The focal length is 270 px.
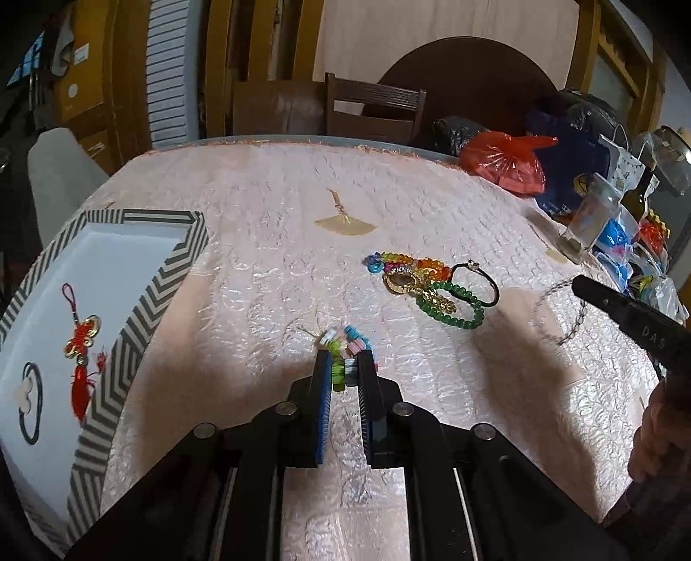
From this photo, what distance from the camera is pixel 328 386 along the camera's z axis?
99 millimetres

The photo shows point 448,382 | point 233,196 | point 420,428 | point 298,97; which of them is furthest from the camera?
point 298,97

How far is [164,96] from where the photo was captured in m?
0.66

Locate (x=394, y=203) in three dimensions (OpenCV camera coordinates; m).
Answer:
(0.070, -0.126, 0.368)

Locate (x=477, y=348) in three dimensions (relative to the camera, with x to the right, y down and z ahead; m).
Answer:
(0.118, 0.052, 0.213)

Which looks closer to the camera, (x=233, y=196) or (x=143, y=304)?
(x=143, y=304)

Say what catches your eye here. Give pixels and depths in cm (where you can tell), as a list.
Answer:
- chevron-rimmed tray [143, 302]: 15.2 cm
- red knot charm [82, 345]
- pink tablecloth [258, 241]: 26.9 cm
- multicoloured bead bracelet [343, 345]

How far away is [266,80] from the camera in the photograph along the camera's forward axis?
72.5 centimetres

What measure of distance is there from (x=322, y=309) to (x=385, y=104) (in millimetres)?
932

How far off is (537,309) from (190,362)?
1.180 feet

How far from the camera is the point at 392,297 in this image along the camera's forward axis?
24.2 centimetres

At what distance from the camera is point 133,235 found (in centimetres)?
24.3

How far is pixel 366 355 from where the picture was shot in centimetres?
11.9

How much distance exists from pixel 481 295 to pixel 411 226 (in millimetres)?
129

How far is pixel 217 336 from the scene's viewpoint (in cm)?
18.6

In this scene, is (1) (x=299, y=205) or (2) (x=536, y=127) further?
(2) (x=536, y=127)

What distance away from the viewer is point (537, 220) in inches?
17.32

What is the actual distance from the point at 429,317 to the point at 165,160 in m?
0.58
